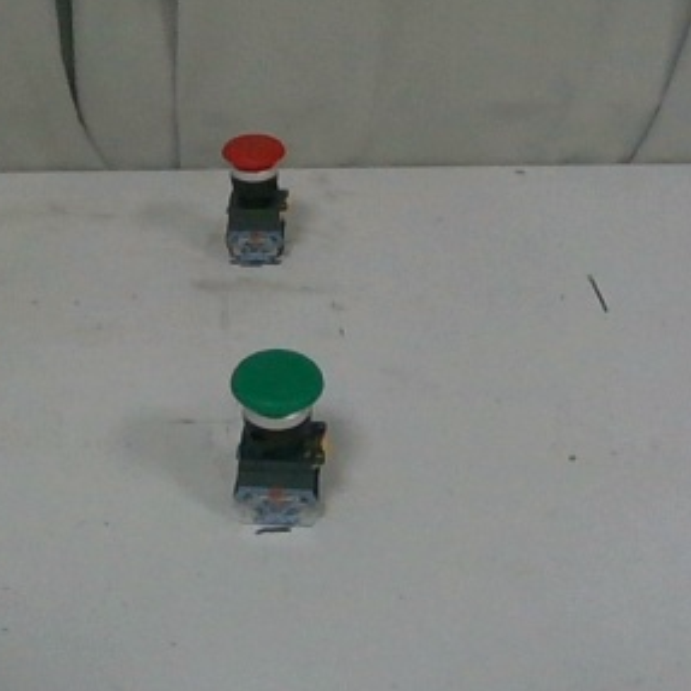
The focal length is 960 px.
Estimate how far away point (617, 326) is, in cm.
54.5
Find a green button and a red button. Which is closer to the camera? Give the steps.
Green button: at (278, 384), depth ≈ 39.4 cm
Red button: at (251, 152), depth ≈ 57.6 cm
Compare the depths: 39.4 < 57.6
Answer: green button
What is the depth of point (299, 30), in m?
0.637
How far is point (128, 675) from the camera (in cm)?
36.4
